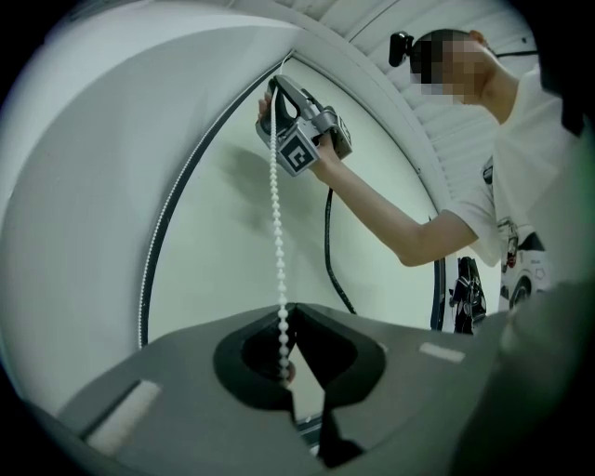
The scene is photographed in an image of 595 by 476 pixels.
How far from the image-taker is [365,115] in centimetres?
77.0

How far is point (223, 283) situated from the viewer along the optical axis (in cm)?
19.9

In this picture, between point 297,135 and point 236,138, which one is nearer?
point 297,135

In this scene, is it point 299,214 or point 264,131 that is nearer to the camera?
point 264,131

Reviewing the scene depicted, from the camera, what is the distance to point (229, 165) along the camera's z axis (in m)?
0.238

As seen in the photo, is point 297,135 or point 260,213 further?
point 260,213

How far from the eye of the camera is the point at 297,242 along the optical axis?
275mm

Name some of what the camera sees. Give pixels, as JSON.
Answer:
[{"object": "chain", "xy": [276, 215]}]

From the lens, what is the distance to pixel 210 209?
8.27 inches

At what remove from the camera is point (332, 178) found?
0.228 metres

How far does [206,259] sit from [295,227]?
0.557ft

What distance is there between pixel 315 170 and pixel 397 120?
130.1 cm

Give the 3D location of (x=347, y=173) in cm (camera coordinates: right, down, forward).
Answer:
(8.8, -10.9, 22.4)

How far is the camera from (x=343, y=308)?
0.298 meters

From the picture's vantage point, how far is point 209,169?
217mm

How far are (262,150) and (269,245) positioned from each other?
21.4 centimetres

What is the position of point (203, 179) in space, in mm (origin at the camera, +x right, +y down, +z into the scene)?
(-163, -98, 210)

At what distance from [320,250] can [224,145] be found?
0.299 m
